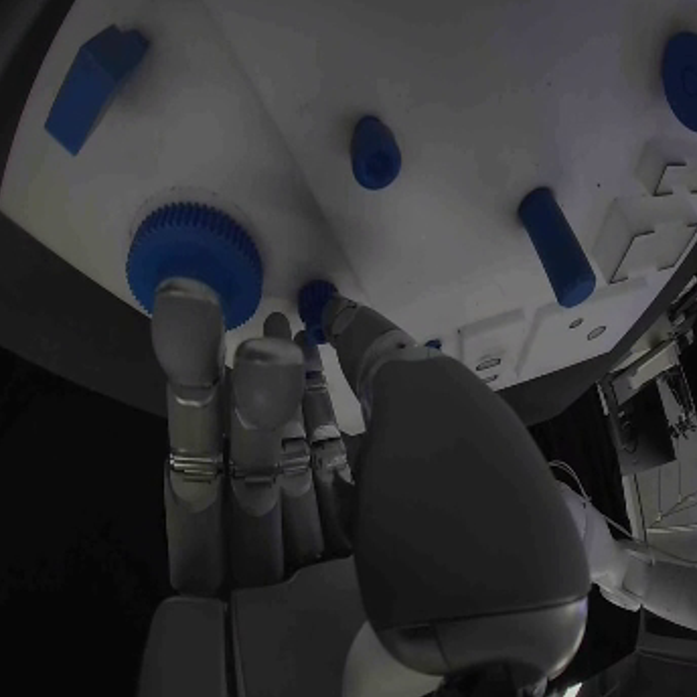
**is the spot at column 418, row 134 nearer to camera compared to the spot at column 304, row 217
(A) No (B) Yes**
(B)

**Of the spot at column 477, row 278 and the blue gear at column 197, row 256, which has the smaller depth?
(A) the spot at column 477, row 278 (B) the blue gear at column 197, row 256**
(B)

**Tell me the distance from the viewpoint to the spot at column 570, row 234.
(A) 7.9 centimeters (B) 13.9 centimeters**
(A)

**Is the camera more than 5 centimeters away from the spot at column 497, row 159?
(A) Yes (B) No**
(A)

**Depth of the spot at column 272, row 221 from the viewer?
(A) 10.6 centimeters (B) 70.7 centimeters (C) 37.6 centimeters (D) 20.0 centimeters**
(A)

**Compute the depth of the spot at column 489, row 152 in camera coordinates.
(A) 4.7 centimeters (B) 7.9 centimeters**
(B)

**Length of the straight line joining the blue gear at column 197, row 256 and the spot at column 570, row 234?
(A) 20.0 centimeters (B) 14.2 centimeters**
(B)

